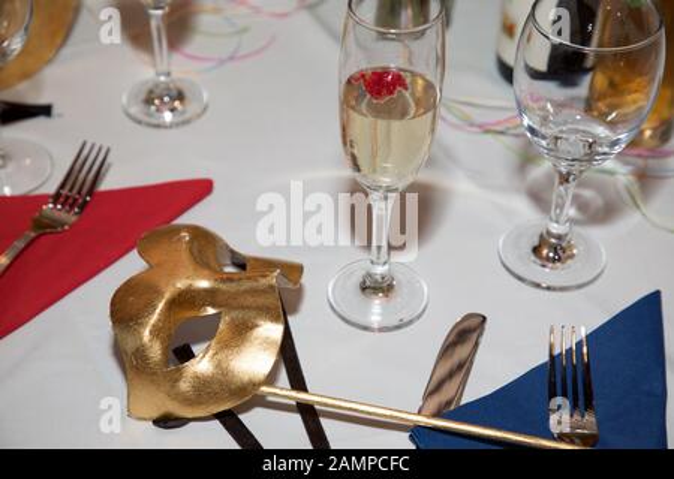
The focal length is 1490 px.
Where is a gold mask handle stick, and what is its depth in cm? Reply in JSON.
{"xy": [414, 419], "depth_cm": 79.8}
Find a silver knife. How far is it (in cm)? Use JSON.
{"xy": [453, 365], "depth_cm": 85.3}
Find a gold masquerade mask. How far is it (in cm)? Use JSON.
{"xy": [232, 342], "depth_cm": 80.8}
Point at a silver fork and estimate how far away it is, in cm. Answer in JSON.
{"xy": [559, 392], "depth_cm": 82.7}
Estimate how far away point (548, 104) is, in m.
0.89
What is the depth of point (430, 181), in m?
0.99
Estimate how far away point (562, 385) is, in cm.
83.1
